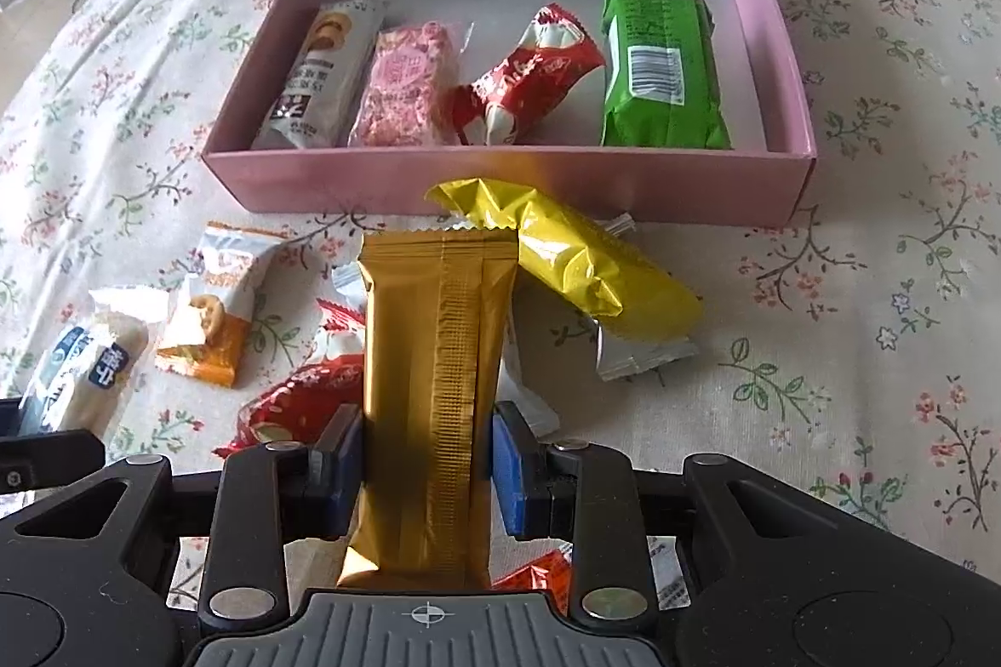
I'm curious how long the red packet seen at 493,109 is. (Unit: centimeters) Answer in JSON.
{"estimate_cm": 7.4}
From the camera's point of view, which is nearer: the floral cloth seen at 899,355 or the red packet seen at 493,109? Answer in JSON.
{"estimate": "floral cloth"}
Estimate the red packet seen at 493,109's real width, not how big it looks in the image. (Unit: centimeters) Answer in JSON.
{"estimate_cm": 2.9}
